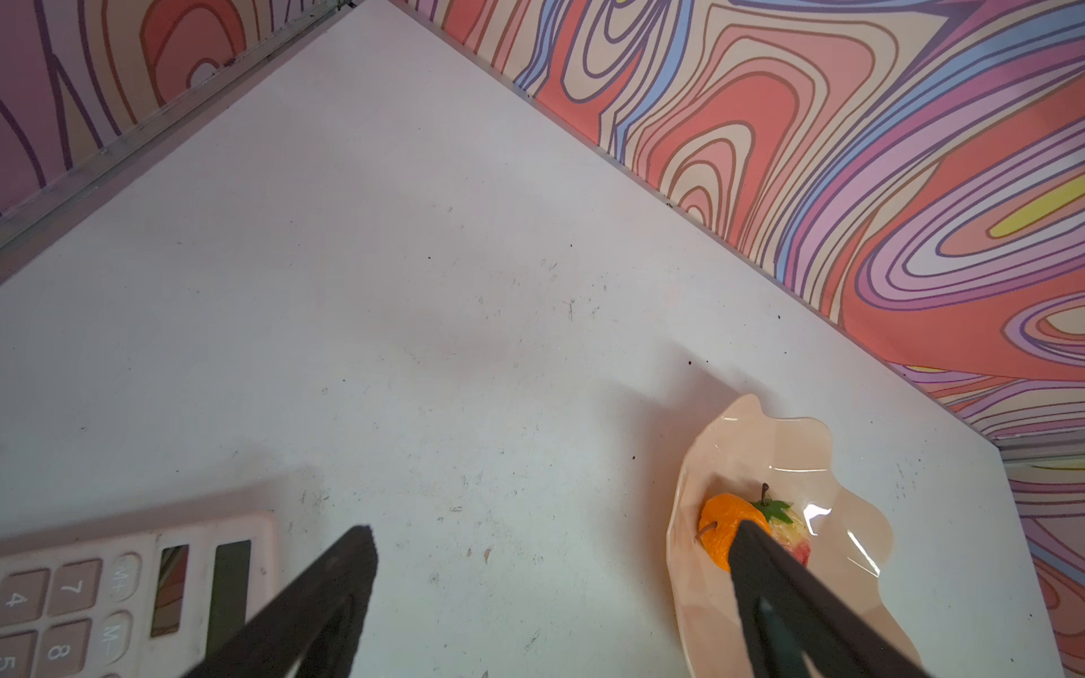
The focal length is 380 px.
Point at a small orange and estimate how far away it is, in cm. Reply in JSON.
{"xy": [725, 523], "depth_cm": 29.2}
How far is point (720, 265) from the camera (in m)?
0.484
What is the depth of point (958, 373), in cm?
59.7
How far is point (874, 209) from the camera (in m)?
0.455
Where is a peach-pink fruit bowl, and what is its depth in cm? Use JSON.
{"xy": [704, 611], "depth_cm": 29.5}
